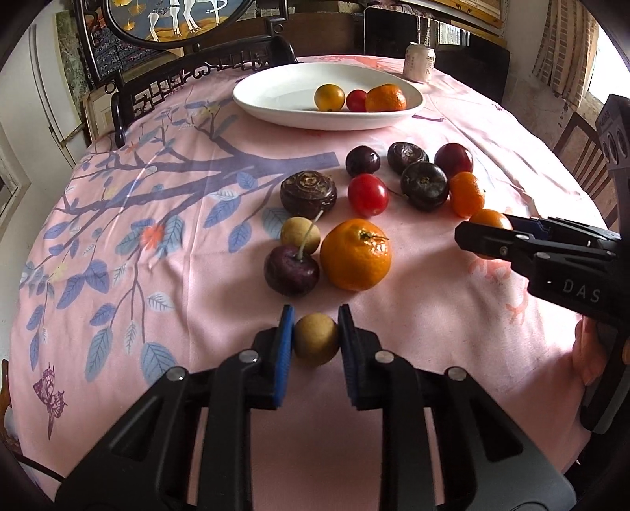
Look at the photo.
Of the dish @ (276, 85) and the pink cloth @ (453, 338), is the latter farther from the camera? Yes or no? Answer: No
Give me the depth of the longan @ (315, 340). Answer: Approximately 10.1 cm
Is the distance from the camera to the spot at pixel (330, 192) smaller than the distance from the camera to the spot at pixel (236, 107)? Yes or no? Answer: Yes
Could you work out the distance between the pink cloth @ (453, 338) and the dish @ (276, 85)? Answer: Approximately 38.9 cm
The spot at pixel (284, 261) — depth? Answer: Approximately 12.5 cm
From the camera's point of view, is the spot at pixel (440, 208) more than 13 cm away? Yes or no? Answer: Yes
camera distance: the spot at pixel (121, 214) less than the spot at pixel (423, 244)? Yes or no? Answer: No
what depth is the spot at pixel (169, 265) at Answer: Approximately 15.0 cm
